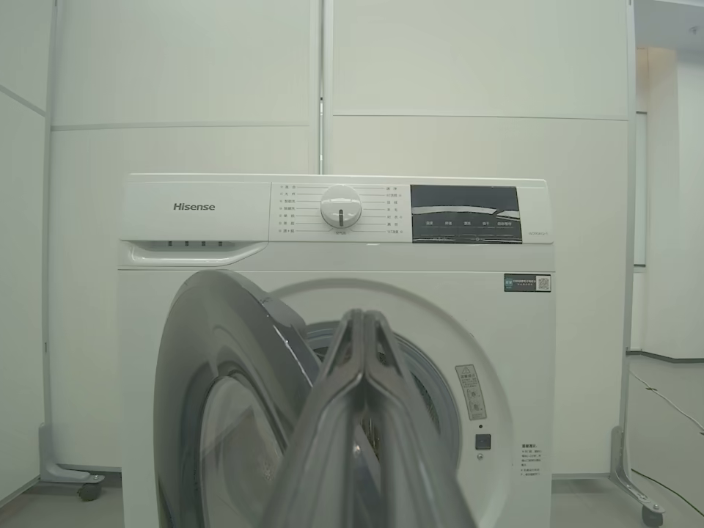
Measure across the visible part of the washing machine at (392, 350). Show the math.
Actual size ≈ 56.2 cm
Endpoints: (119, 350), (554, 350)
Size in pixels = 554 − 119 = 435 px
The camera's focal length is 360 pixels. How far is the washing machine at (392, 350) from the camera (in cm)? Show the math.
Depth = focal length × actual size ÷ size in pixels = 360 × 56.2 ÷ 435 = 46.5 cm
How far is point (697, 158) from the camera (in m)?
2.79
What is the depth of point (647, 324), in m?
2.92
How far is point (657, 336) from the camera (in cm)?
285.5
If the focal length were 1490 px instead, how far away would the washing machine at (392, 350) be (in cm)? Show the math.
Depth = focal length × actual size ÷ size in pixels = 1490 × 56.2 ÷ 435 = 192.5 cm
